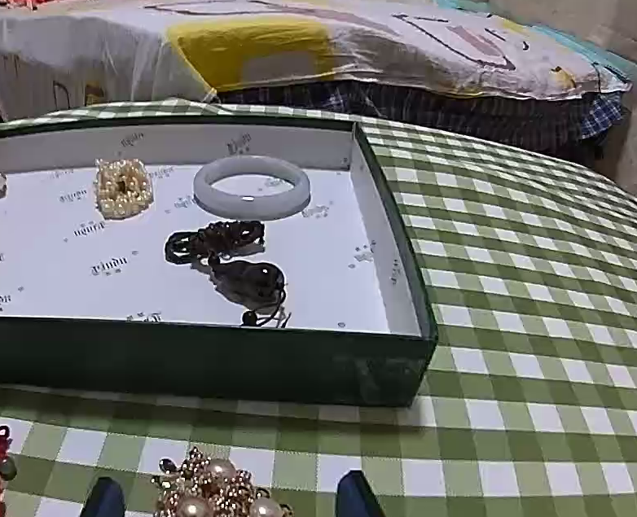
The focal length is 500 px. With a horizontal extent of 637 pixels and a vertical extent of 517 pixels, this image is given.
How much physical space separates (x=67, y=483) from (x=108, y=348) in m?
0.047

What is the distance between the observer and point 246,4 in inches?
30.35

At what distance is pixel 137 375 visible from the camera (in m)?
0.159

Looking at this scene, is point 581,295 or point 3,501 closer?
point 3,501

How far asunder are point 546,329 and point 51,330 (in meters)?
0.216

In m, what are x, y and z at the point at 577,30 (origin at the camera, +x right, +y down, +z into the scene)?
(0.835, -0.752, 1.307)

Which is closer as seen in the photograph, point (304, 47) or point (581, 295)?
point (581, 295)

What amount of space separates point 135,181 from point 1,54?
129.1 centimetres

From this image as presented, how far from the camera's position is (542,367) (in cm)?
20.4

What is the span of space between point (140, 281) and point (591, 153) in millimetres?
1635

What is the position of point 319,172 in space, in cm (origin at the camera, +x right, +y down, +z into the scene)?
(0.2, -5.8, 33.4)

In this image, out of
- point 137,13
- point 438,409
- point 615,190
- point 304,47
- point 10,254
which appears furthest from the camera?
point 137,13

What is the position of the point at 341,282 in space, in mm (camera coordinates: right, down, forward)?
(11, 11, 232)

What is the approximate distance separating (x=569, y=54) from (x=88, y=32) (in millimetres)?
1250

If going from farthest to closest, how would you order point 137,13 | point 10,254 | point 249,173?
point 137,13
point 249,173
point 10,254

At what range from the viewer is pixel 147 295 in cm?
21.1

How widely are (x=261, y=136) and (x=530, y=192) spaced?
0.202 metres

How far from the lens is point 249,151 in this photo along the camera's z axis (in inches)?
13.02

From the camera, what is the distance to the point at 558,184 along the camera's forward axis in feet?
1.501

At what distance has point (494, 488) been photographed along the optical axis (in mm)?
150

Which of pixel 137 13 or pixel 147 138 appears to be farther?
pixel 137 13

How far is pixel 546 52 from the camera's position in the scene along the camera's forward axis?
116.9cm

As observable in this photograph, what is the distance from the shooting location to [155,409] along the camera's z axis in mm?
160
